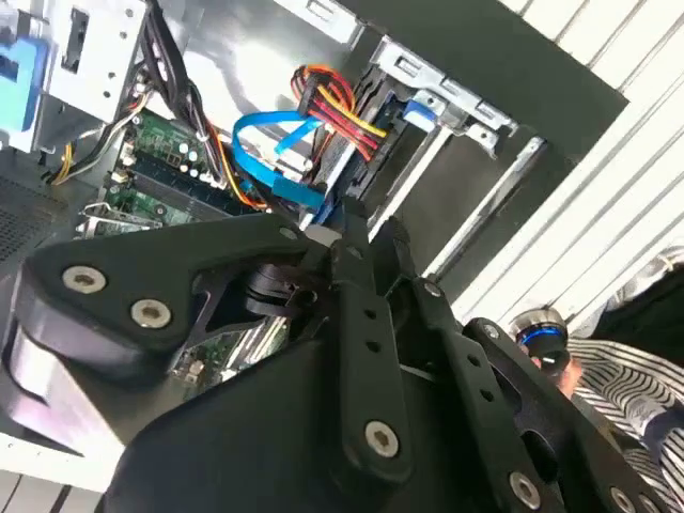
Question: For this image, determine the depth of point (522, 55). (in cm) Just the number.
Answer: 18.1

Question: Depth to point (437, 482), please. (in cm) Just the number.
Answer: 6.8

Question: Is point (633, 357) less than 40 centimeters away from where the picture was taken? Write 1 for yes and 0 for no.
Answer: 0

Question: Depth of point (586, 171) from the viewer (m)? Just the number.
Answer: 0.399

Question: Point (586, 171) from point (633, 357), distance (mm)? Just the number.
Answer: 495

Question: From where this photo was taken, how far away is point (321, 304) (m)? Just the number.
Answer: 0.103

